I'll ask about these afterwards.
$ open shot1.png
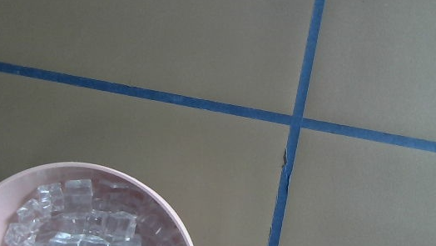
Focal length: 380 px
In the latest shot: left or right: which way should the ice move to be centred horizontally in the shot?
right
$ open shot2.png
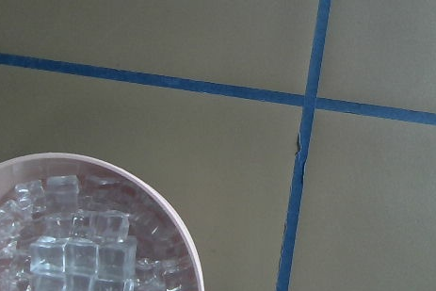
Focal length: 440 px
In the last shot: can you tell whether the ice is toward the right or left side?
left
